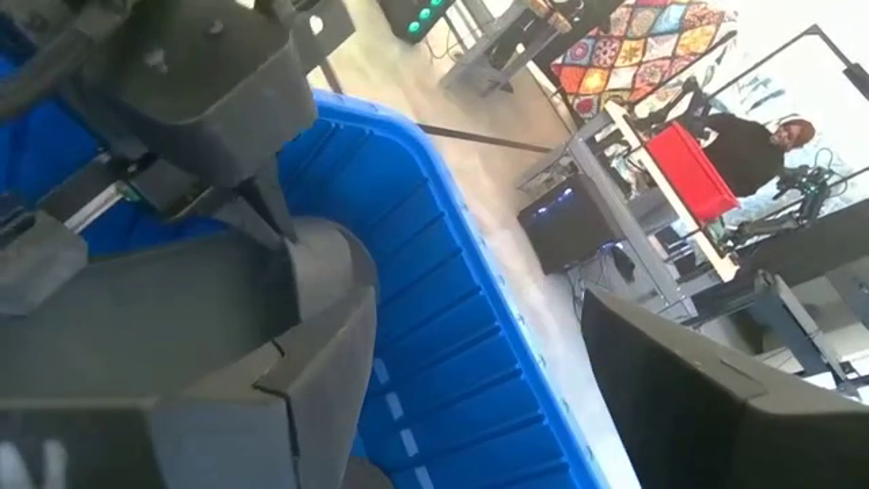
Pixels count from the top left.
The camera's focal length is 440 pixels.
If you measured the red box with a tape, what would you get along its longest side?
Measured end to end, the red box is approximately 0.58 meters.
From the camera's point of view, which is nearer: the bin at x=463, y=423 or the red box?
Between the bin at x=463, y=423 and the red box, the one more in the foreground is the bin.
